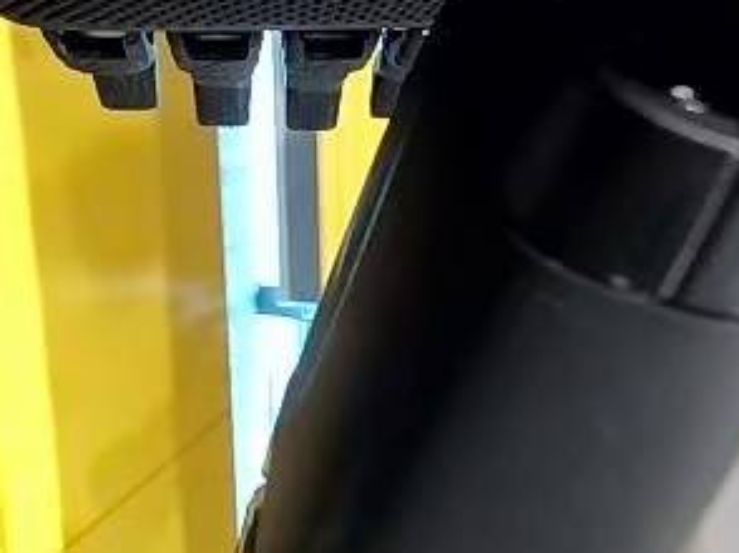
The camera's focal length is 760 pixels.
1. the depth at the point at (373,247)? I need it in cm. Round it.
7 centimeters
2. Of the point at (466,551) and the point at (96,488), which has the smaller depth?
the point at (466,551)
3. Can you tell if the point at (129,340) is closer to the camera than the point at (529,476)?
no
